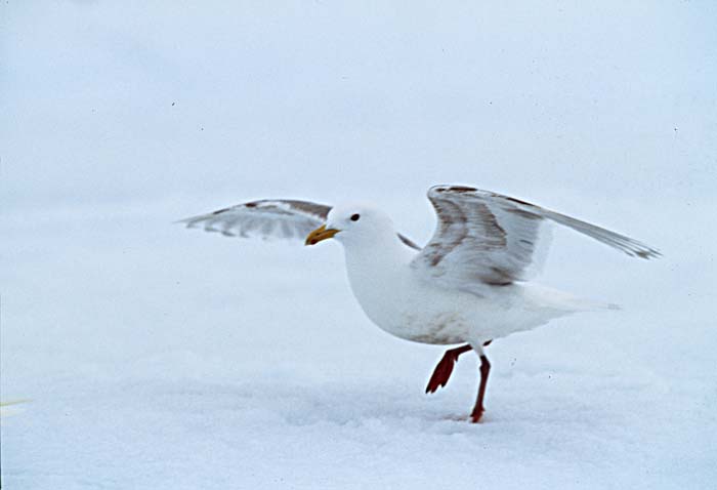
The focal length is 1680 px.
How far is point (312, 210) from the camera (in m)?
2.41
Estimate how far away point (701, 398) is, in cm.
235.2
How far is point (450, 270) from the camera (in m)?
2.25
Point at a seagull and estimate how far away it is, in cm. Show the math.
Pixel: (434, 272)
Endpoints: (184, 222), (610, 304)
Apparent size = sqrt((610 - 184)^2 + (304 - 222)^2) = 434 px
Physical size ≈ 58.0 cm
Distance from the camera = focal length * physical size / apparent size = 1680 * 58.0 / 434 = 224.5 cm
